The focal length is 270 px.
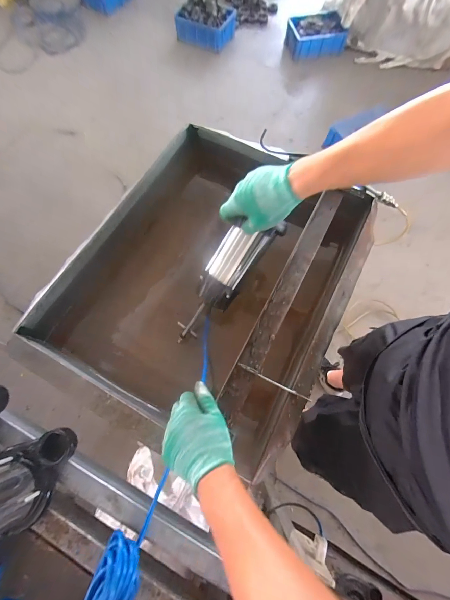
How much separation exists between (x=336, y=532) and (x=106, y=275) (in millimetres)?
1296

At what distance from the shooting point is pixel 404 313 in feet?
4.93

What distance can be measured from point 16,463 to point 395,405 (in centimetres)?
59.1

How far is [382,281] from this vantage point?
1499mm

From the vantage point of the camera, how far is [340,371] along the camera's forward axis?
44.42 inches

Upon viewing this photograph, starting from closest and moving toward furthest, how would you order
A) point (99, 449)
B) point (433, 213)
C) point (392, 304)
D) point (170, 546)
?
point (170, 546) → point (99, 449) → point (433, 213) → point (392, 304)

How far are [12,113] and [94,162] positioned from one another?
42.2 cm

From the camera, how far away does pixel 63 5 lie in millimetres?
1824

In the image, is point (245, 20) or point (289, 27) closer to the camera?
point (289, 27)

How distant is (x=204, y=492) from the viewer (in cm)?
33.2

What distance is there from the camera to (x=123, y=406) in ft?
1.64

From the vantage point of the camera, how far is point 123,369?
715 millimetres

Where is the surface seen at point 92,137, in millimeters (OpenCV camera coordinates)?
(-800, -981, 1610)

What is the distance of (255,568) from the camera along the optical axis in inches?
10.19

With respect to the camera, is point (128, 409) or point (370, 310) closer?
point (128, 409)

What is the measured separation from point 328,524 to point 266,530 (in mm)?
1080

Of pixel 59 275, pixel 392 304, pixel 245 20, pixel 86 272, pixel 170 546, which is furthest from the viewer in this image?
pixel 245 20

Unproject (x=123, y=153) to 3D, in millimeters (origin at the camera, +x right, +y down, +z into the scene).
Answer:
(-646, -931, 1698)

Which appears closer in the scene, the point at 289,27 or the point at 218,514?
the point at 218,514

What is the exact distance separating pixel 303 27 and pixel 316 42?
149mm

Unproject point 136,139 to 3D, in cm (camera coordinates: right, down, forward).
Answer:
(-56.8, -103.5, 171.6)

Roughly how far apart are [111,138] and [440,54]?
7.312ft

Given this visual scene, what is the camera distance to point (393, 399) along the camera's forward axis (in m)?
0.39
